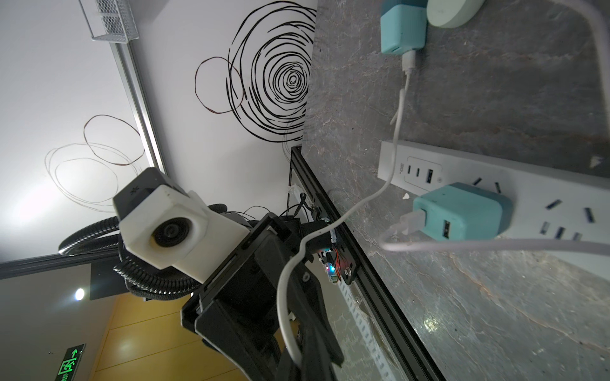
Tell me the distance from the camera to pixel (x=406, y=157). -> Close to 253 millimetres.
By how much does the camera's distance to pixel (x=379, y=258) exceed its distance to pixel (x=446, y=206)? -> Estimated 173 millimetres.
What's the distance from my viewpoint to pixel (x=319, y=33)? -> It's about 526 millimetres away.
